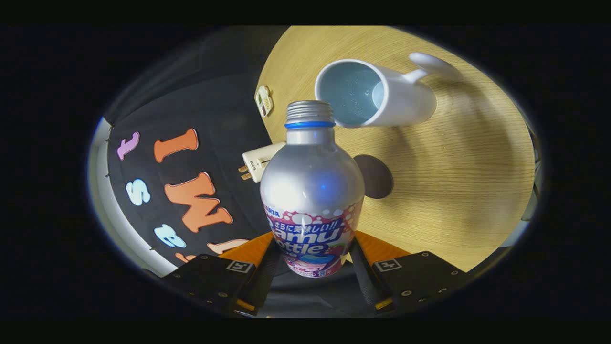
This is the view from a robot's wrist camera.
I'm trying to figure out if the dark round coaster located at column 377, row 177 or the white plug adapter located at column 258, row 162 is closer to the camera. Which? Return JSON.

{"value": "dark round coaster"}

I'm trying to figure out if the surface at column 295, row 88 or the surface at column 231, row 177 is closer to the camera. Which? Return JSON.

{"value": "surface at column 295, row 88"}

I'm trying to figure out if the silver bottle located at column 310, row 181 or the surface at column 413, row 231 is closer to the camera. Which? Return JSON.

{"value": "silver bottle located at column 310, row 181"}

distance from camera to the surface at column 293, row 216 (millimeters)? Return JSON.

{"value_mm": 82}

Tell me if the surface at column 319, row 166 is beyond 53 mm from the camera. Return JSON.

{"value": true}

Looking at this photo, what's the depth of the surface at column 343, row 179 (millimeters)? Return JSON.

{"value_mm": 84}

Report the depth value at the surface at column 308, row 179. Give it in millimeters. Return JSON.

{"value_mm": 80}

